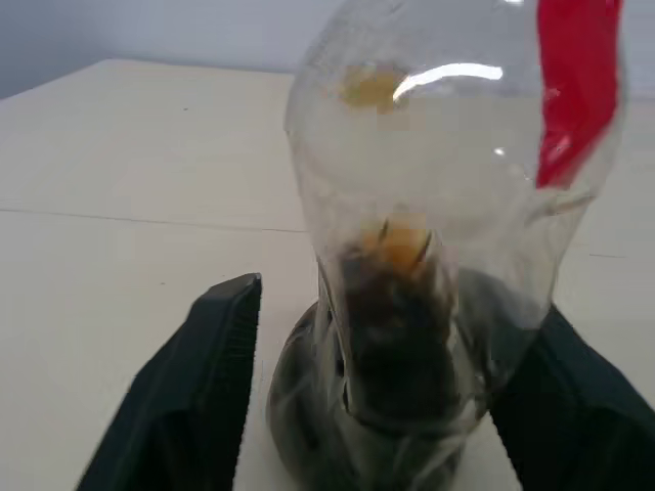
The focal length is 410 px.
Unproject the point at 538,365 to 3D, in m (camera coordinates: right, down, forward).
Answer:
(0.036, 0.020, 0.068)

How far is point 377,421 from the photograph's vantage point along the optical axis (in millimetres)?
67

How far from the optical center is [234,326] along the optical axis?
0.074m

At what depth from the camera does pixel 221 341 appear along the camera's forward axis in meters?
0.068

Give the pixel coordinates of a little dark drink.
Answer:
(394,338)

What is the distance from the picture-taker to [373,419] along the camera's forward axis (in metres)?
0.068

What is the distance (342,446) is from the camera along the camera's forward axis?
76mm

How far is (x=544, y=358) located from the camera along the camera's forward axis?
6.7 centimetres

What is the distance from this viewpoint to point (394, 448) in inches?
2.73

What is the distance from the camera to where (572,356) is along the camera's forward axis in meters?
0.067

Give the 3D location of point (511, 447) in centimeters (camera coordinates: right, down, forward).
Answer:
(3.4, 3.7, 7.4)
